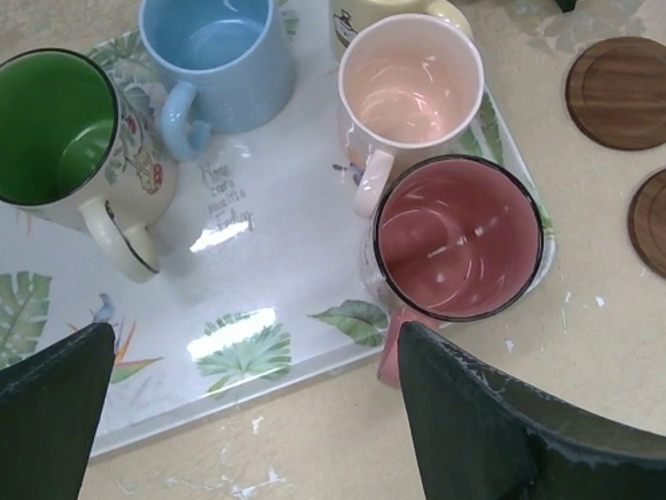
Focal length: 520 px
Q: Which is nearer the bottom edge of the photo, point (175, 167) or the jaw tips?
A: the jaw tips
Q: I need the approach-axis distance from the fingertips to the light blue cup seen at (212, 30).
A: 33.2 centimeters
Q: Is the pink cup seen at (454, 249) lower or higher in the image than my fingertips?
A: higher
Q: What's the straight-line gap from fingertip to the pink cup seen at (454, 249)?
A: 26.5 centimeters
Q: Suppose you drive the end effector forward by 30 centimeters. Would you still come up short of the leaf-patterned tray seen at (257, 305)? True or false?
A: false
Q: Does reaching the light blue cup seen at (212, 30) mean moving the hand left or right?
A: left
